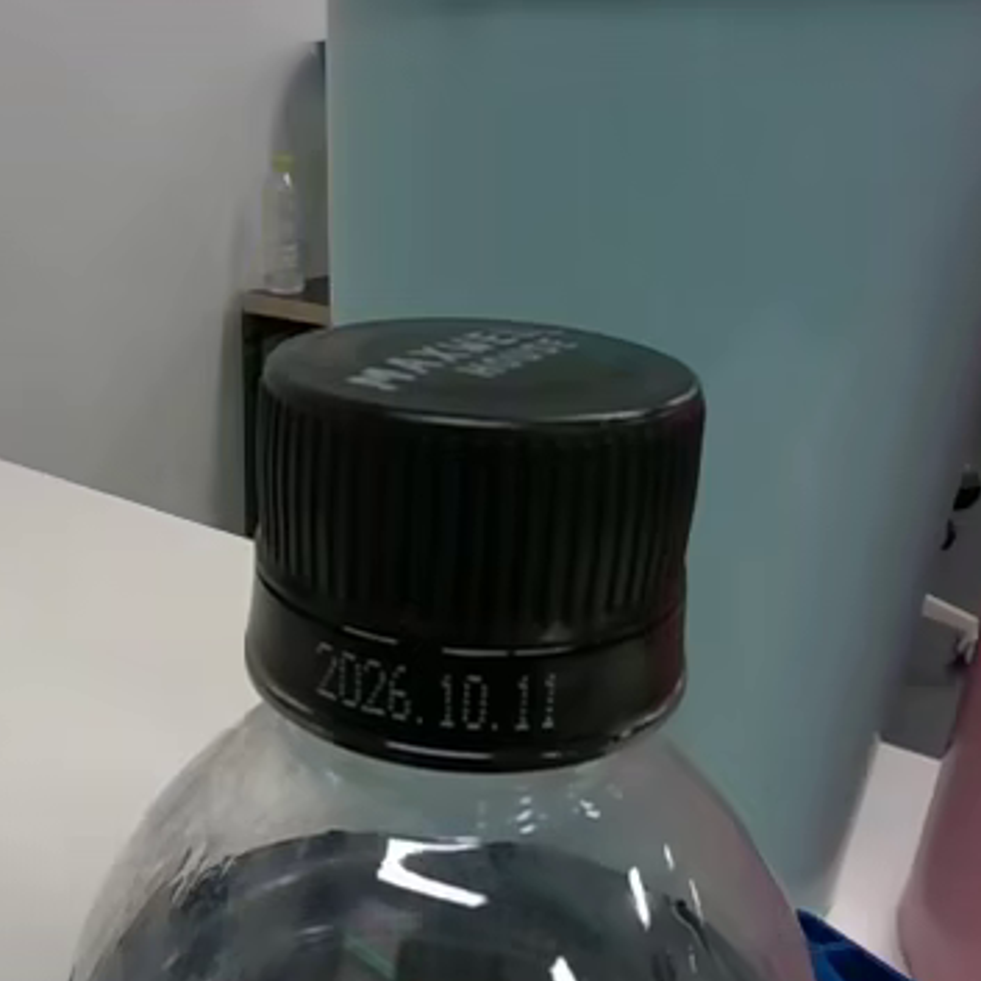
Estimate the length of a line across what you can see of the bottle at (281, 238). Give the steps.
Real span ~ 21.3 cm
Endpoints: (275, 154), (285, 292)
Span in pixels = sqrt((285 - 275)**2 + (292 - 154)**2) = 138 px
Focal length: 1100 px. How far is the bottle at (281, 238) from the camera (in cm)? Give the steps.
Depth = focal length * real span / span in pixels = 1100 * 21.3 / 138 = 169.8 cm
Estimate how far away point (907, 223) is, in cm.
18.6
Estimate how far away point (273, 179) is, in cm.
171.6
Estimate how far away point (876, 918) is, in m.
0.30
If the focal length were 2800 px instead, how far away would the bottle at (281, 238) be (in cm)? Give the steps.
Depth = focal length * real span / span in pixels = 2800 * 21.3 / 138 = 432.2 cm
